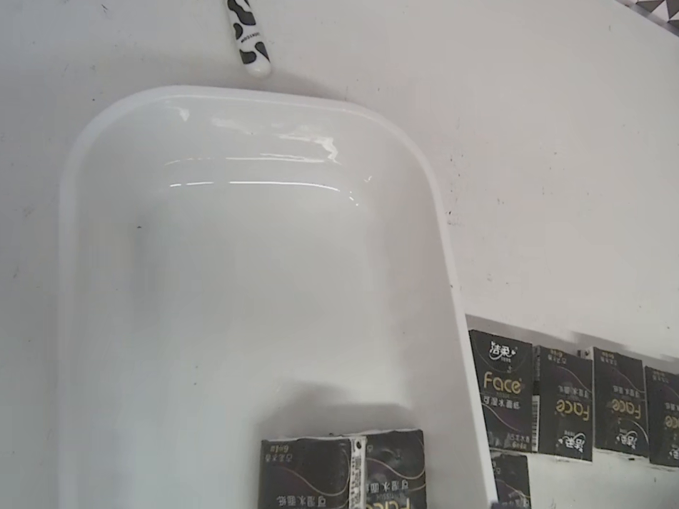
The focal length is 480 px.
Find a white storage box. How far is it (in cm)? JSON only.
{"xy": [440, 263], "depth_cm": 25.1}
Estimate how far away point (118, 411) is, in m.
0.23
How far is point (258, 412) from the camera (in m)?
0.25
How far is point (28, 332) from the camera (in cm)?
22.0
